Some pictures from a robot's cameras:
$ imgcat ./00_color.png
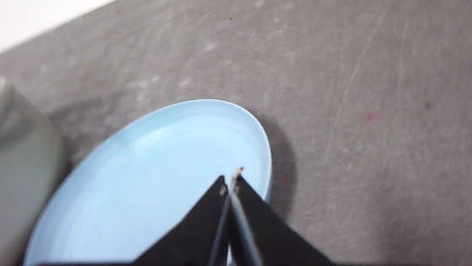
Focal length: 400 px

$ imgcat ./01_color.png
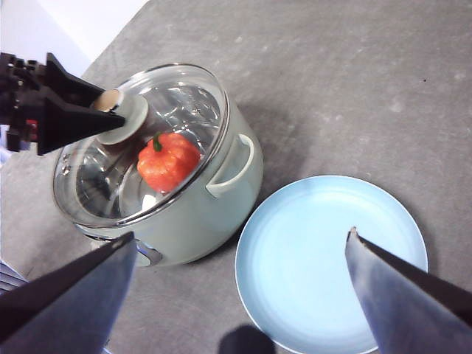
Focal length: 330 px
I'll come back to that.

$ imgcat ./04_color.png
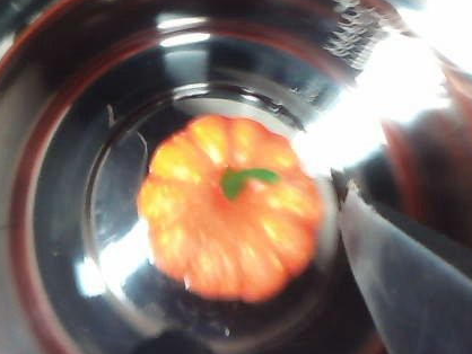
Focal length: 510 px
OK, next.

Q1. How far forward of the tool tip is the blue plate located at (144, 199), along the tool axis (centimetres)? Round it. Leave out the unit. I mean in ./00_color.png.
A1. 16

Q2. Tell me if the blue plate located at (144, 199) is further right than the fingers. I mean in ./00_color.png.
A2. nope

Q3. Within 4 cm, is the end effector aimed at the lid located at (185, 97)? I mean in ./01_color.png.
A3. nope

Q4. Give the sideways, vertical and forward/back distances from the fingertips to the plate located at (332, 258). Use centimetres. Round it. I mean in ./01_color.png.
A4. right 10, then down 15, then forward 20

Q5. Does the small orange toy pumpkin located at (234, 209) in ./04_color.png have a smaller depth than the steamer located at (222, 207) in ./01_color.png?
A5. yep

